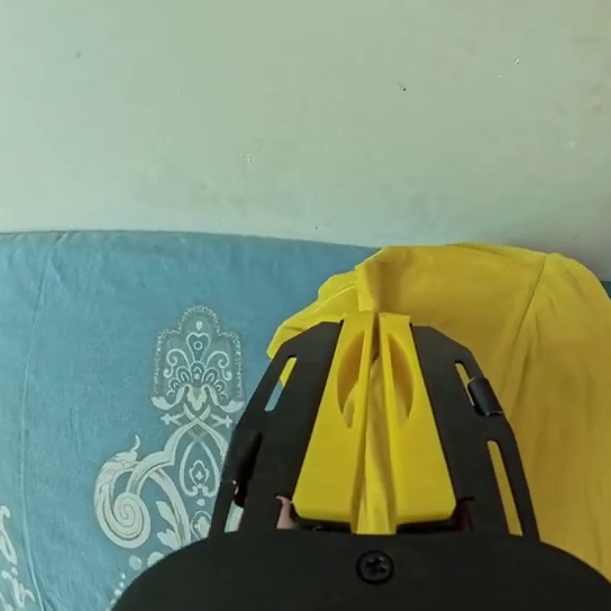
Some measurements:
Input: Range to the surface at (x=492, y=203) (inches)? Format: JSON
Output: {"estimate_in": 16.3}
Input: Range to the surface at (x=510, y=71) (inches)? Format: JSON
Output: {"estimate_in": 9.7}
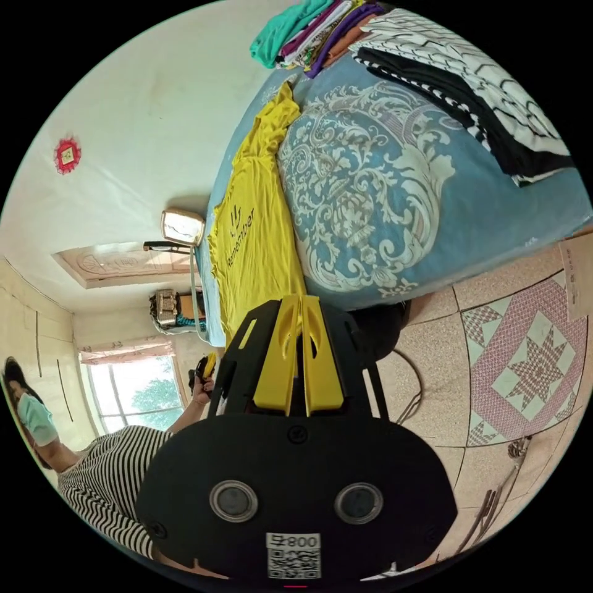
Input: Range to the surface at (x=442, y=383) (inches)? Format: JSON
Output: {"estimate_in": 23.2}
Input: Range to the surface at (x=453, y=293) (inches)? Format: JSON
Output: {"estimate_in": 21.2}
